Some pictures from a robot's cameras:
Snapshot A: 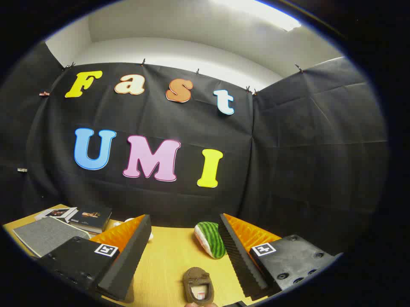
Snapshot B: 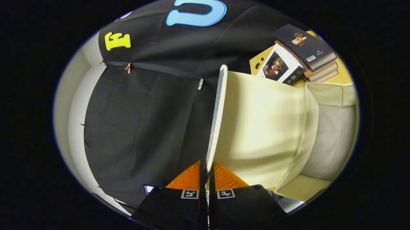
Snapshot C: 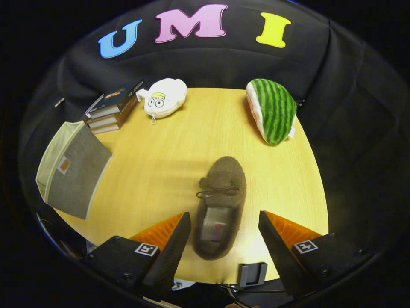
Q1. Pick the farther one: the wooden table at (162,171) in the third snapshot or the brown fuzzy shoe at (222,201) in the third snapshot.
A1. the wooden table

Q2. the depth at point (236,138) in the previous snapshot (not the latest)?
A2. roughly 16.2cm

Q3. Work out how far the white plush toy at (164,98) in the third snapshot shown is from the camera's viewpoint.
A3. roughly 43.1cm

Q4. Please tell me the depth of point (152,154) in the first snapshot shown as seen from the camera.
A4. roughly 87.3cm

